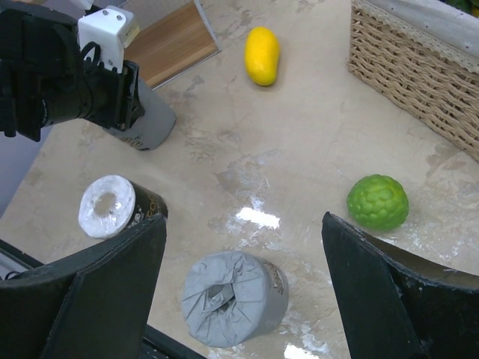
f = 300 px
Suppose a toss meant for the yellow mango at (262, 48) hit the green lime instead. Did it go wide to the left or right of the target, as seen by the camera?
Answer:
right
To reach the green lime from the image centre, should the gripper move away from or towards the image's left edge?
Answer:
away from
Which side edge of the frame is the wicker fruit basket at (426, 75) farthest from: left or right?
Answer:
left
If you set aside whichever of the yellow mango and the green lime is farther from the camera, is the yellow mango what remains?
Answer:
no
